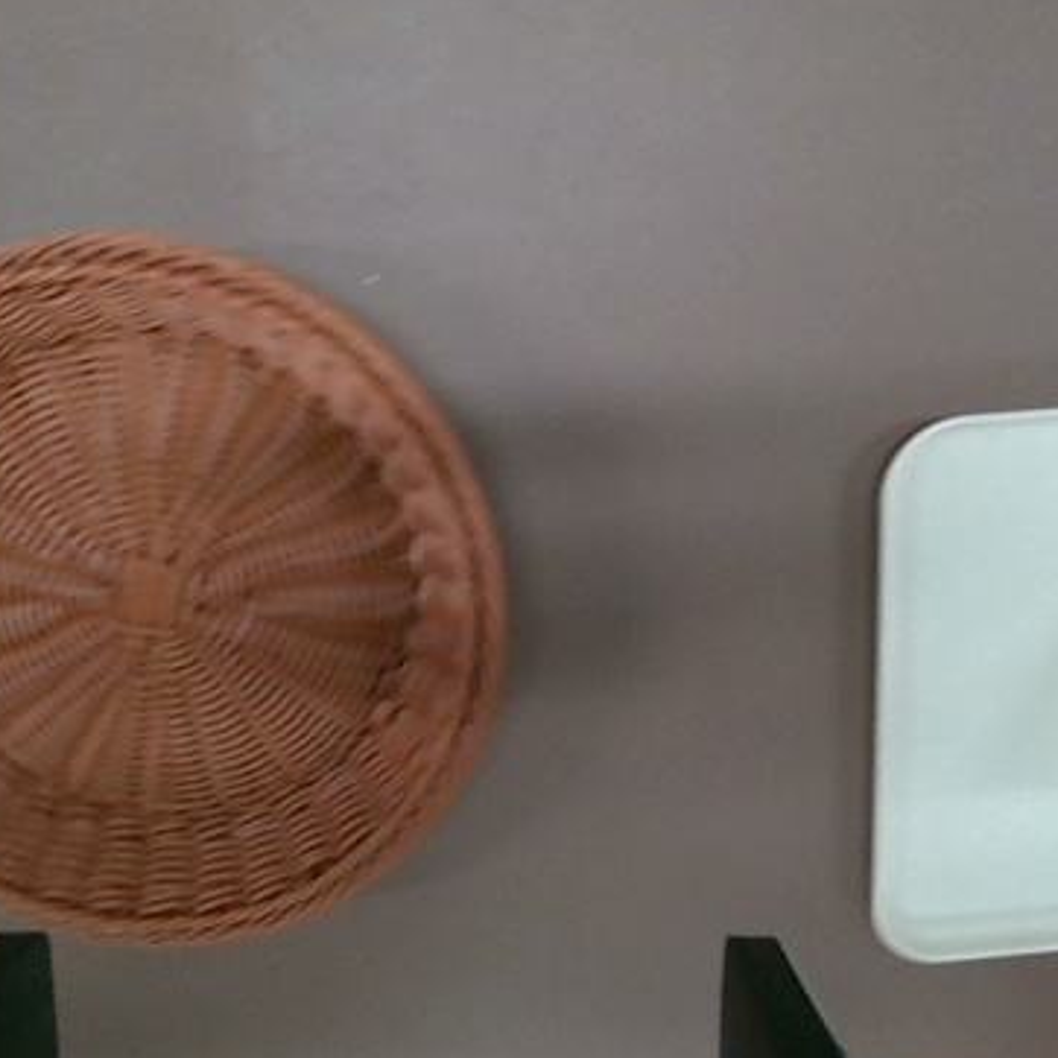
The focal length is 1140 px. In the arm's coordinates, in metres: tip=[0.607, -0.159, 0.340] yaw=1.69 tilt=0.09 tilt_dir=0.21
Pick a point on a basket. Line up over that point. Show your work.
Basket: pixel (121, 591)
Going straight down, the gripper lands at: (438, 533)
Error right in the image ≈ -0.138 m
Error up in the image ≈ -0.031 m
Image right, in the arm's axes = (cos(yaw), sin(yaw)) = (cos(1.69), sin(1.69)) = (-0.119, 0.993)
Image up, in the arm's axes = (-sin(yaw), cos(yaw)) = (-0.993, -0.119)
Move = error right × image right + error up × image up = -0.138 × (-0.119, 0.993) + (-0.031) × (-0.993, -0.119) = (0.047, -0.133) m
New position = tip + move = (0.607, -0.159) + (0.047, -0.133) = (0.654, -0.292) m
Distance to move = √(0.047² + (-0.133)²) = 0.141 m
Lined up before moving (within 0.02 m)? 0.141 ≥ 0.02, so no
